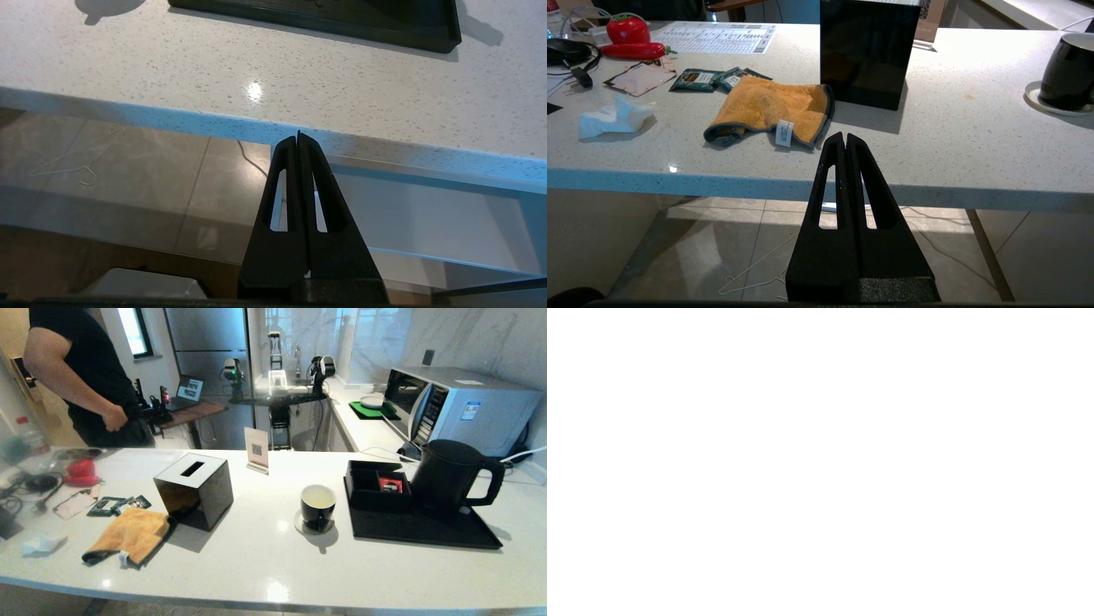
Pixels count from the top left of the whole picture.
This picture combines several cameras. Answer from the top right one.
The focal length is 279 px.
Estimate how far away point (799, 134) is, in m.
0.360
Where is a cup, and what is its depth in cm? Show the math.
Pixel: (1065, 71)
Endpoints: (1065, 34), (1065, 110)
Span in the image = 110 − 34 = 76 px
Physical span ≈ 11.6 cm
Distance from the camera = focal length × physical span / span in the image = 279 × 11.6 / 76 = 42.6 cm
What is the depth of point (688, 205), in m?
1.344
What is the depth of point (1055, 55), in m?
0.424
